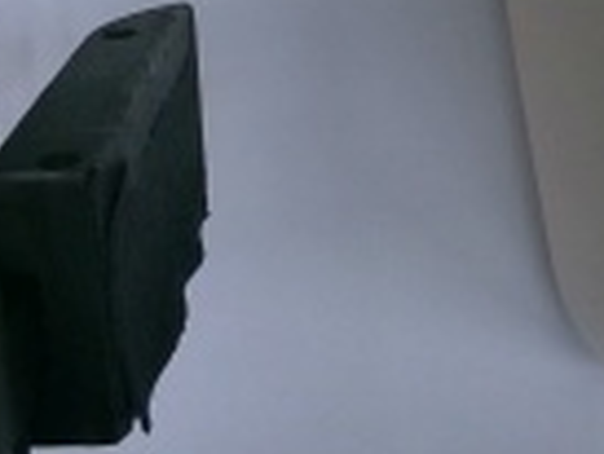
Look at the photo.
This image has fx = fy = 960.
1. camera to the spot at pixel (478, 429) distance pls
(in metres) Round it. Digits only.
0.24
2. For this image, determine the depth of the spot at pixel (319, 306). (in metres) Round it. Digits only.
0.24
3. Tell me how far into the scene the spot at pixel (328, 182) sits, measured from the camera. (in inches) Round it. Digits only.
10
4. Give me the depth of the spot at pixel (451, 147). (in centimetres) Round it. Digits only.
24
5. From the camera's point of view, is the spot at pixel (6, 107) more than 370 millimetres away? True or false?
False
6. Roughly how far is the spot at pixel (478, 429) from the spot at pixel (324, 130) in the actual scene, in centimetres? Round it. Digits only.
8
